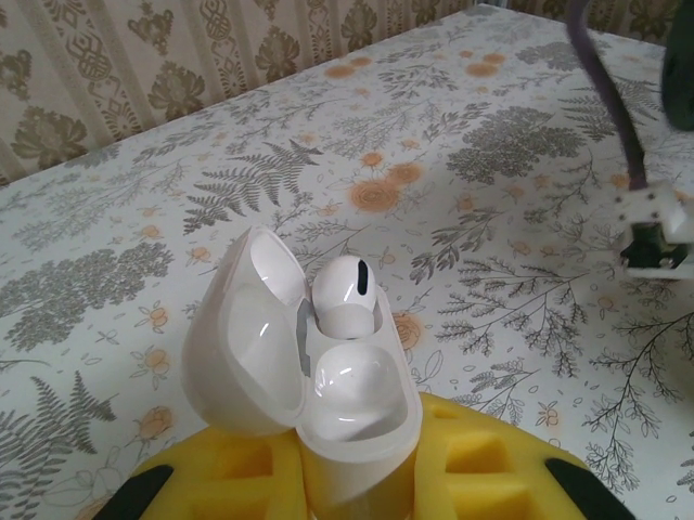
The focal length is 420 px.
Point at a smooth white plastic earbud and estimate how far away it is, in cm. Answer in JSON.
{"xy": [343, 291], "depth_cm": 9.2}
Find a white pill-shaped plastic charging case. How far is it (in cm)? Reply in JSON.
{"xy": [264, 374], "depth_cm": 6.5}
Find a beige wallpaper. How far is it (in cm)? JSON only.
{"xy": [98, 70], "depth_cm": 43.0}
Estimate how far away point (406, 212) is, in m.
0.352
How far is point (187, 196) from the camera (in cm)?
38.8
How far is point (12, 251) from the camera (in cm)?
35.2
